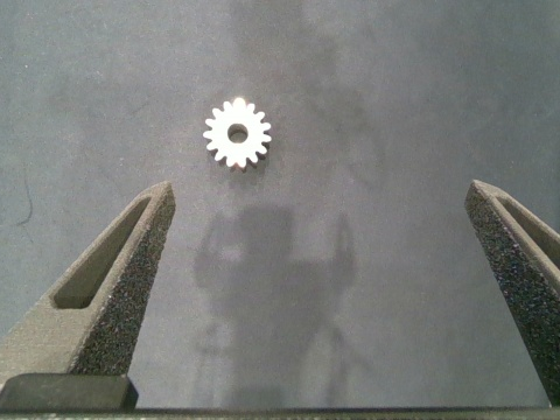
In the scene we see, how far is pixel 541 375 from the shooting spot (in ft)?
0.29

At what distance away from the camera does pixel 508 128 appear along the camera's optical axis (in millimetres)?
334

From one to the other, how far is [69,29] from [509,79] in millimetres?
373

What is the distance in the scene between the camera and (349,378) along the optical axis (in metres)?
0.33

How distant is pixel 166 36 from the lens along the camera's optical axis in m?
0.31

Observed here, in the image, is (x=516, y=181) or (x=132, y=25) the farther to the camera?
(x=516, y=181)

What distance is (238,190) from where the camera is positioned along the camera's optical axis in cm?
31.4

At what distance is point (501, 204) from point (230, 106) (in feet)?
0.73

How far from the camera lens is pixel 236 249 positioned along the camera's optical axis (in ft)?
1.03

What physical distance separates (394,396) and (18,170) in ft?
1.20

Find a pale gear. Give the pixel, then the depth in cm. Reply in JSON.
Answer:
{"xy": [237, 132], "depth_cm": 30.3}

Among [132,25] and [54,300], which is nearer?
[54,300]

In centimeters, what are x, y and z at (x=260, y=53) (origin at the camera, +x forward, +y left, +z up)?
(31.3, 1.6, 13.0)

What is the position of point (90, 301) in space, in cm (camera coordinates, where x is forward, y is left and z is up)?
(8.4, 4.2, -2.0)

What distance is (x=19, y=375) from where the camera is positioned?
64mm

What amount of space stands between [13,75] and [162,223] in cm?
27.1

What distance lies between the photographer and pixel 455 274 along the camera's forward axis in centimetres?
33.3
